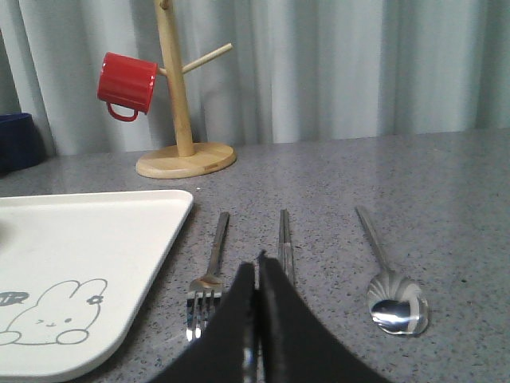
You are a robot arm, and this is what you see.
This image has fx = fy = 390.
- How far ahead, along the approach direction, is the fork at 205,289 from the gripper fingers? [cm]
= 12.4
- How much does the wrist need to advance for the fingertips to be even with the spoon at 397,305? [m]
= 0.111
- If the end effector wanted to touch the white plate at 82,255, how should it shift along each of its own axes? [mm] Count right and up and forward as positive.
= (-157, -115, 210)
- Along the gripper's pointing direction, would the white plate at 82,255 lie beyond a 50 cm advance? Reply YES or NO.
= NO
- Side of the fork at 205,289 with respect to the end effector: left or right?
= left
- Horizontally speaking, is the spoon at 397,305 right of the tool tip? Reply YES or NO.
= YES
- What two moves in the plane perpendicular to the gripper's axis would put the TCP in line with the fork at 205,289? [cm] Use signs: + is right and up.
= (-3.5, -8.9)
